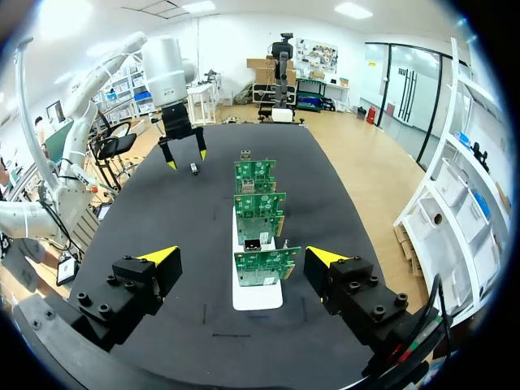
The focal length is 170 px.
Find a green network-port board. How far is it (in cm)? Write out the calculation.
Pixel: (253, 179)
Endpoints: (236, 177), (270, 176)
Apparent size = √((270 − 236)² + (177 − 176)²) = 34 px
Real size ≈ 5.7 cm
Distance from the camera = focal length × real size / apparent size = 170 × 5.7 / 34 = 28.5 cm
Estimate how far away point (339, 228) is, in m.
0.331
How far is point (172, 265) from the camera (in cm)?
8.8
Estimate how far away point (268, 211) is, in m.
0.231
